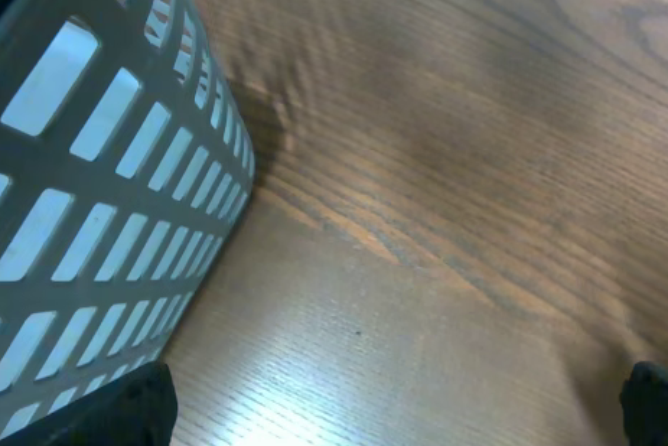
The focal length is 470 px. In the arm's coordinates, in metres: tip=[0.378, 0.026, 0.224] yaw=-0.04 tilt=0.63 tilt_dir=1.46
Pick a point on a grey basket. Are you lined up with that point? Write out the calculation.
Grey basket: pixel (91, 152)
Going straight down, the gripper lands at: (373, 332)
Offset right in the picture ≈ -0.080 m
Offset up in the picture ≈ 0.057 m
Picture right, in the arm's axes = (cos(yaw), sin(yaw)) = (cos(-0.04), sin(-0.04)) = (0.999, -0.040)
Picture up, in the arm's axes = (-sin(yaw), cos(yaw)) = (0.040, 0.999)
Move = offset right × picture right + offset up × picture up = -0.080 × (0.999, -0.040) + 0.057 × (0.040, 0.999) = (-0.078, 0.060) m
Target = tip + move = (0.378, 0.026) + (-0.078, 0.060) = (0.300, 0.086) m
Length of the move = √((-0.078)² + 0.060²) = 0.098 m
Lined up (within 0.02 m)? 0.098 ≥ 0.02, so no
